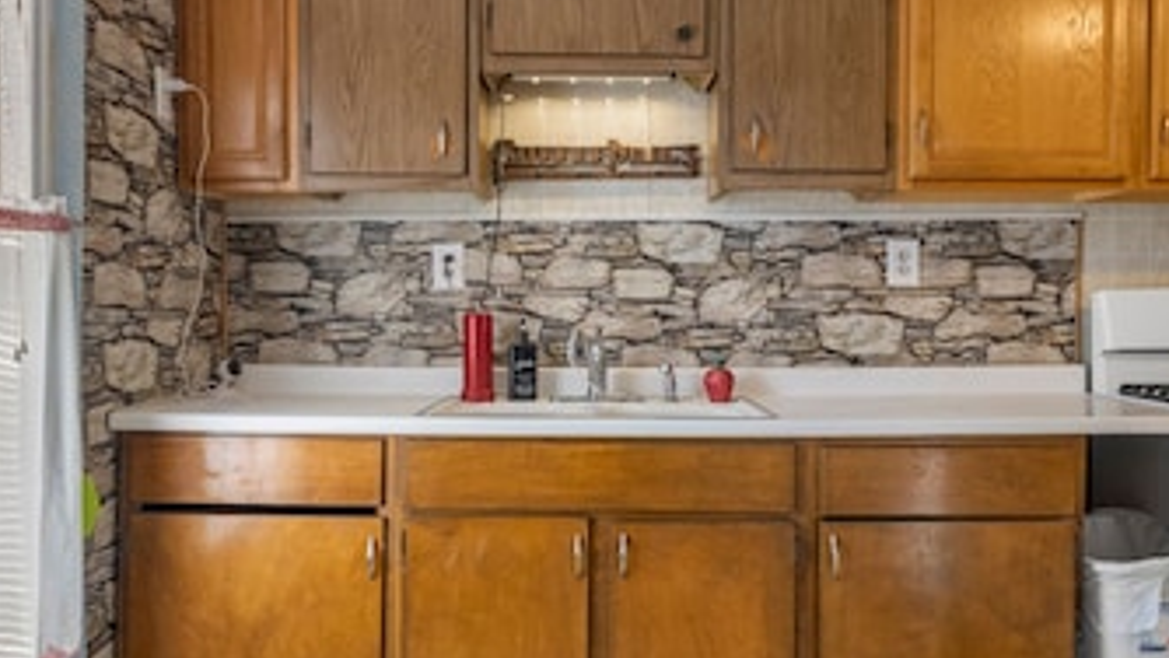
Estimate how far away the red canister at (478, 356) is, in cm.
303.3
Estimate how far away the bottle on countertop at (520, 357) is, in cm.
306.6
